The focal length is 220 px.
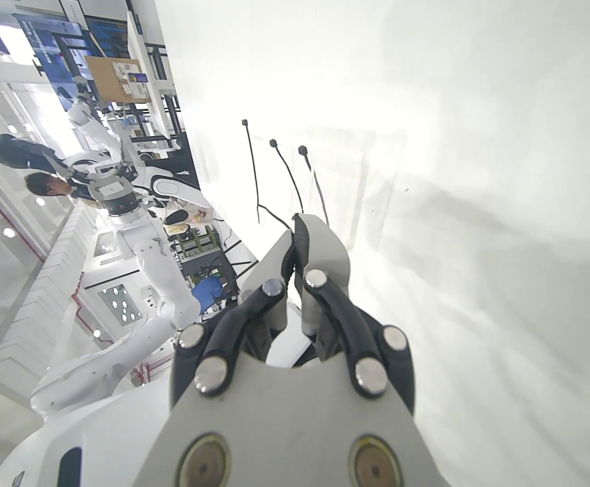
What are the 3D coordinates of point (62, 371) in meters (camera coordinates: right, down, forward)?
(-0.552, 0.320, 0.469)

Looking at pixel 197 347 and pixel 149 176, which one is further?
pixel 149 176

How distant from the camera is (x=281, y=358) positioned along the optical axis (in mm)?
469

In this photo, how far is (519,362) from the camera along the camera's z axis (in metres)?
0.103

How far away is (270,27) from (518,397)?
0.296 metres

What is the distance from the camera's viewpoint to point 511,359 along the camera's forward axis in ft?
0.344

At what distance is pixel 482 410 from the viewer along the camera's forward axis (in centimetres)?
12.5

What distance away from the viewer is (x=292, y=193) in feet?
0.744

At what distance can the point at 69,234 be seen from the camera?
13.818ft

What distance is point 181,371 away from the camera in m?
0.062

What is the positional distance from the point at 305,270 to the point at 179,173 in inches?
99.21

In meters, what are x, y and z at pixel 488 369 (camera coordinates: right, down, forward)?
(0.105, 0.075, 0.115)

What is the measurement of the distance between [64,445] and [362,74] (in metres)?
0.625

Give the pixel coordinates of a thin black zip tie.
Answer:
(275, 216)

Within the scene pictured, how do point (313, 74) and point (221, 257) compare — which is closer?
point (313, 74)

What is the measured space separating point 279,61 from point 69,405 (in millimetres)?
751

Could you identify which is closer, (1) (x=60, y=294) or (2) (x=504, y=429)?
(2) (x=504, y=429)

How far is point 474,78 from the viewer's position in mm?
85
